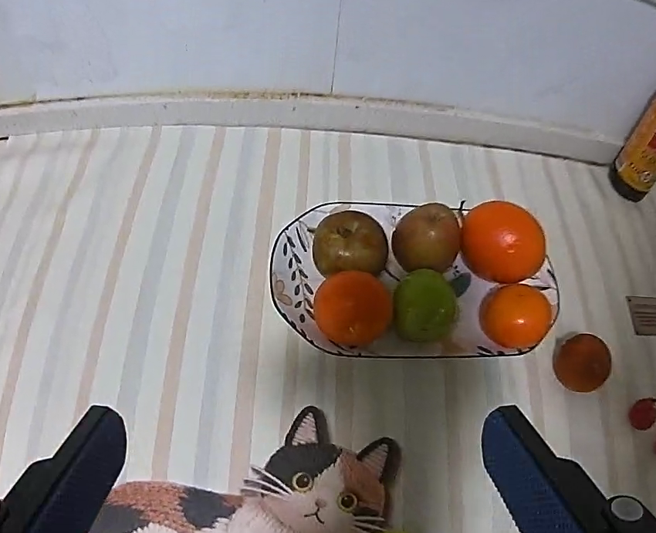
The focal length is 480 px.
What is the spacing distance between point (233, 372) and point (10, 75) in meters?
0.453

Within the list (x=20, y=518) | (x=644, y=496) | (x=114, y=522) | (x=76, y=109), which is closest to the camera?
(x=20, y=518)

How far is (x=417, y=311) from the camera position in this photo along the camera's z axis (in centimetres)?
37.5

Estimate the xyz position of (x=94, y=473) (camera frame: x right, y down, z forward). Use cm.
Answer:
(-5.0, 4.5, 8.7)

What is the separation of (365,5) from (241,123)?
0.205 metres

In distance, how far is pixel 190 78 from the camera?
0.491 metres

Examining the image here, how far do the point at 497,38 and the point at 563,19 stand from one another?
0.079 meters

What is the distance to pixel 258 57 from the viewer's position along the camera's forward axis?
47.2cm

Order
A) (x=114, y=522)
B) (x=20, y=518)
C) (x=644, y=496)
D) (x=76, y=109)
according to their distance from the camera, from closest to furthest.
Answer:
1. (x=20, y=518)
2. (x=114, y=522)
3. (x=644, y=496)
4. (x=76, y=109)

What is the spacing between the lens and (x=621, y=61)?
0.441 metres

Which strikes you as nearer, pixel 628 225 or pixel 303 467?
pixel 303 467

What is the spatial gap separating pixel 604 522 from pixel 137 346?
39.5cm

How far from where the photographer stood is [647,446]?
0.375m

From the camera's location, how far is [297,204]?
0.489 m

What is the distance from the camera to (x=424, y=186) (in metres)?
0.517

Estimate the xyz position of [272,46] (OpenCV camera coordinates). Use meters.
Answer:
(-0.057, -0.233, 0.461)

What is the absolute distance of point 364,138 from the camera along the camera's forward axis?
54.9cm

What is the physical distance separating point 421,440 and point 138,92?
18.98 inches

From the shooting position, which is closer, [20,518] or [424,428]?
[20,518]

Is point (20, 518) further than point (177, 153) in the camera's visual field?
No

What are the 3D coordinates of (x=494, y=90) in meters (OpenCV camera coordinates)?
(0.196, -0.205, 0.504)

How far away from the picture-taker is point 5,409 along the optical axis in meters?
0.344

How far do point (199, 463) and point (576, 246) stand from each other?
0.456 metres
